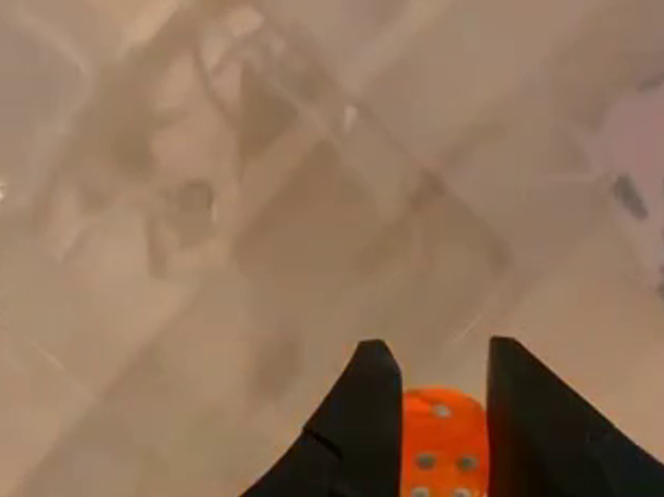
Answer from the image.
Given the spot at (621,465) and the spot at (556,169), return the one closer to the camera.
spot at (621,465)
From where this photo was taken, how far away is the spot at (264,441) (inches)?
9.2
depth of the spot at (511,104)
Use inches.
8.7
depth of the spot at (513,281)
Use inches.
9.1
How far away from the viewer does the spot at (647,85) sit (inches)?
8.8
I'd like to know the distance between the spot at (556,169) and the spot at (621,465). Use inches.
6.7
